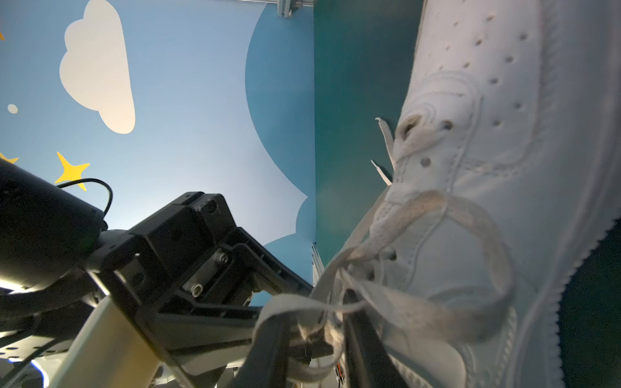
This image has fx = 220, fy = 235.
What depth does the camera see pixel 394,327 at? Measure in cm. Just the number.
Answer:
8.3
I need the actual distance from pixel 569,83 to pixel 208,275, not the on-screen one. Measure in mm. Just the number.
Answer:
169
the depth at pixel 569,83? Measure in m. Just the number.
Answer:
0.064
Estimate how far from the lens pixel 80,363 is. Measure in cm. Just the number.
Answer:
9.9
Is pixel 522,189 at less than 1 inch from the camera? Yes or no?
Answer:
No.
